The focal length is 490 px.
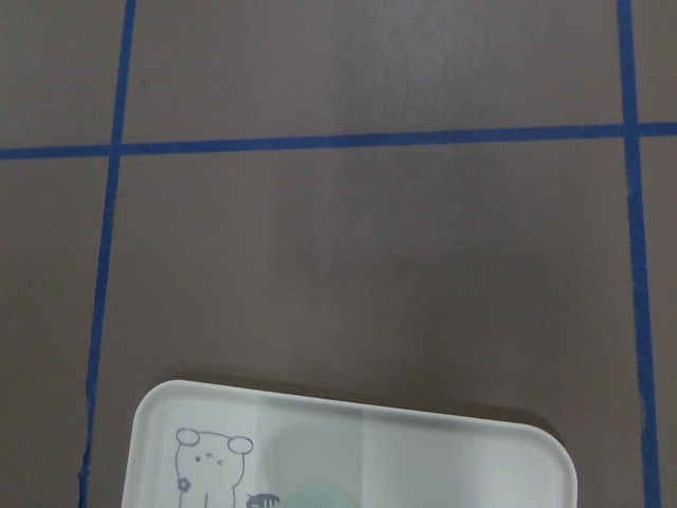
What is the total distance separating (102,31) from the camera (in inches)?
16.90

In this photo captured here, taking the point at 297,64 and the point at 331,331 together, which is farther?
the point at 297,64

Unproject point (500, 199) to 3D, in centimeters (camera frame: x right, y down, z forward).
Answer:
(11.8, -3.8, 35.5)

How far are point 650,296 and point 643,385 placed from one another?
0.060 m

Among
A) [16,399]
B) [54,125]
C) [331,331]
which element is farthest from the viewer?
[54,125]

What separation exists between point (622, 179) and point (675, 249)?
5.9cm

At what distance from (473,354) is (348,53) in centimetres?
25.0

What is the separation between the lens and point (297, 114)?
38.9 cm

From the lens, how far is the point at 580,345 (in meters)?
0.333

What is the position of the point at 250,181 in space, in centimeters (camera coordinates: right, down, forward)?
(-7.0, -5.6, 38.8)

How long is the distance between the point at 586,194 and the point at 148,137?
345mm

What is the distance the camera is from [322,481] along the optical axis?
0.345m

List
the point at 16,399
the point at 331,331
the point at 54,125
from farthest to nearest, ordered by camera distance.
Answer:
the point at 54,125 > the point at 16,399 > the point at 331,331

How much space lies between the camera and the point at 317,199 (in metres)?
0.377

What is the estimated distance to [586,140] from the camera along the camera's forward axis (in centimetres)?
35.1

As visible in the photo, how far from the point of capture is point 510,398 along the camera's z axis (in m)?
0.336

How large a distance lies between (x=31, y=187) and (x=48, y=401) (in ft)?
0.592

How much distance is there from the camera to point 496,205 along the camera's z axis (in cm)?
35.5

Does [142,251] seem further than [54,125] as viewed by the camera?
No

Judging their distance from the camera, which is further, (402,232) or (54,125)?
(54,125)

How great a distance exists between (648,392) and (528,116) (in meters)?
0.207

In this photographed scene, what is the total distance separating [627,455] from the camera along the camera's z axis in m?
0.319

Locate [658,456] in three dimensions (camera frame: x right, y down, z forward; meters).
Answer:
(0.208, 0.133, 0.316)
